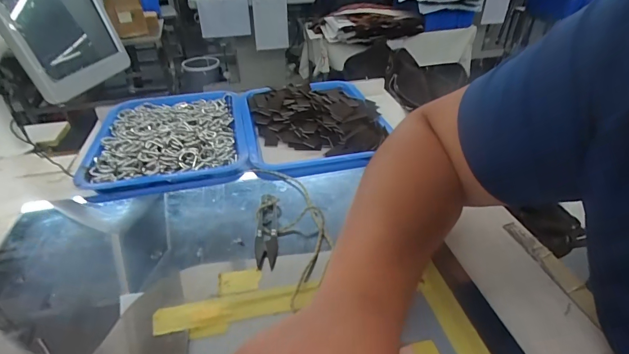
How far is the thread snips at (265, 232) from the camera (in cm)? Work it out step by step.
Opposite edges: (265, 194), (261, 270)
Real span: about 8.3 cm
Apparent span = sqrt((265 - 261)^2 + (270 - 194)^2) = 76 px
Focal length: about 360 px
Distance from the camera = focal length * real span / apparent span = 360 * 8.3 / 76 = 39.3 cm
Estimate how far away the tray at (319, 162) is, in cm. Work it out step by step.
Opposite edges: (246, 143), (392, 127)
Real span: about 24.9 cm
Apparent span = sqrt((392 - 246)^2 + (143 - 127)^2) = 147 px
Distance from the camera = focal length * real span / apparent span = 360 * 24.9 / 147 = 61.0 cm
